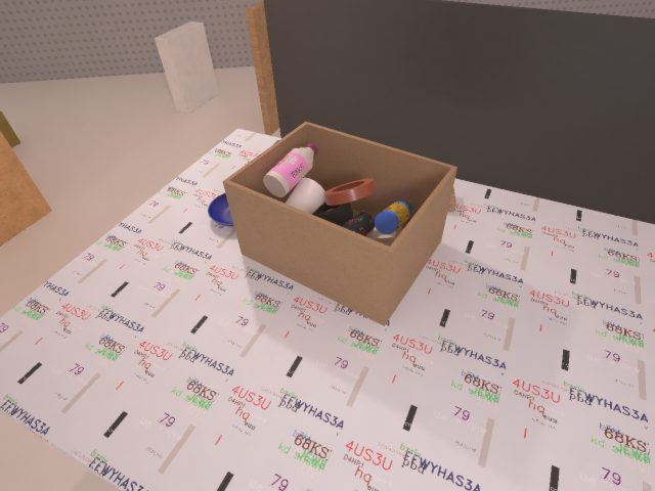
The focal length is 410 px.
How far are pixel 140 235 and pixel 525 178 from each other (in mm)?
1240

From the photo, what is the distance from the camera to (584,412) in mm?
719

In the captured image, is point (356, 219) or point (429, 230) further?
point (356, 219)

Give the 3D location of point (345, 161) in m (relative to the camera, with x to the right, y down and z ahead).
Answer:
(0.045, -0.212, 1.037)

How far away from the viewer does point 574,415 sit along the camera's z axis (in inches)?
28.20

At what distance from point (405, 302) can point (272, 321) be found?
292 millimetres

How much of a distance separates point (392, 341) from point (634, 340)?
1.563 feet

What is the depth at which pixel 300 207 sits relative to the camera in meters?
0.911

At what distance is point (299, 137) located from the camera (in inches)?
40.58

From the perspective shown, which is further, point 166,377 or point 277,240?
point 277,240

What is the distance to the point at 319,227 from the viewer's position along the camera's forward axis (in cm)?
77.7

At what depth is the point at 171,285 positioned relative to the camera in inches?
37.86

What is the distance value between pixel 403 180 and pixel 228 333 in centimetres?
52.4

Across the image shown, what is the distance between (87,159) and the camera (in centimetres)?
250.1

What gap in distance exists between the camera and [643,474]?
2.126ft

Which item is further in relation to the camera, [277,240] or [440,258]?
[440,258]

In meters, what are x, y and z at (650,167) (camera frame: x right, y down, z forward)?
(0.961, -0.233, 1.227)
